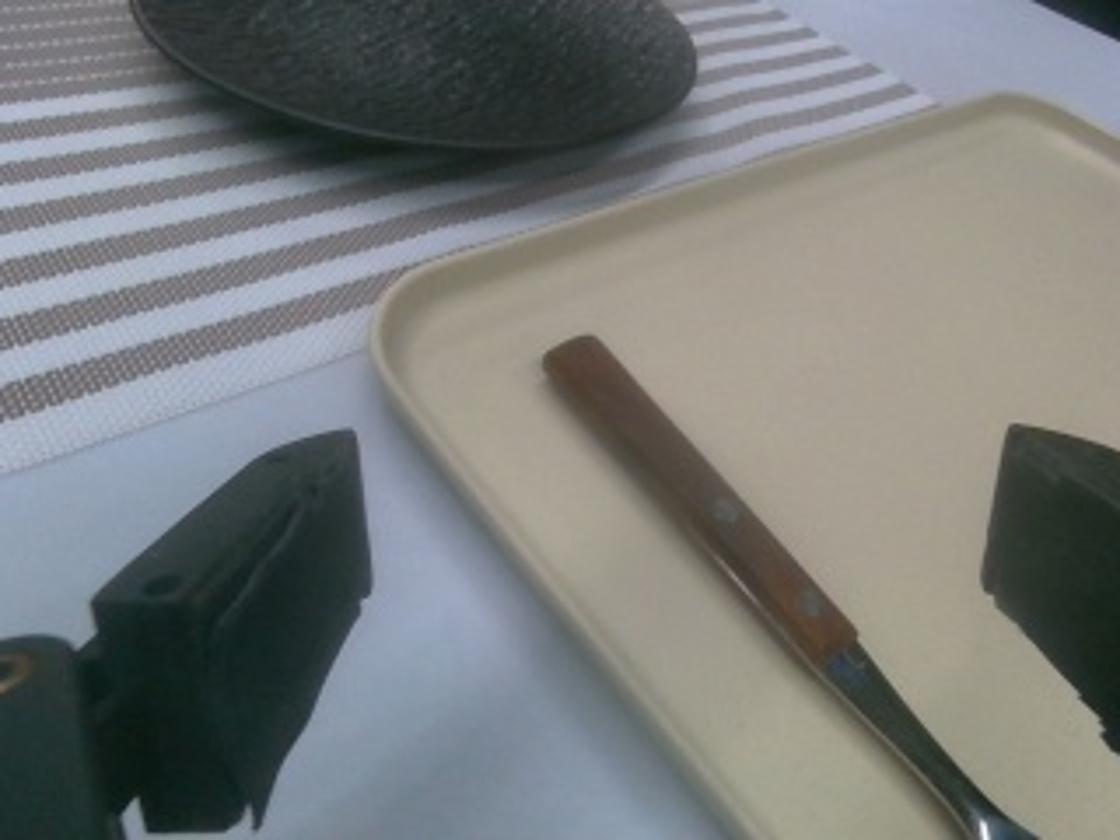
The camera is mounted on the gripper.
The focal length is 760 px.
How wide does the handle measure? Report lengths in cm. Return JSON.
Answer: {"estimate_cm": 1.4}
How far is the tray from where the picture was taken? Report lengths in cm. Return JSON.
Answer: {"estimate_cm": 27.8}
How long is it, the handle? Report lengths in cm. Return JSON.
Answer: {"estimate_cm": 9.8}
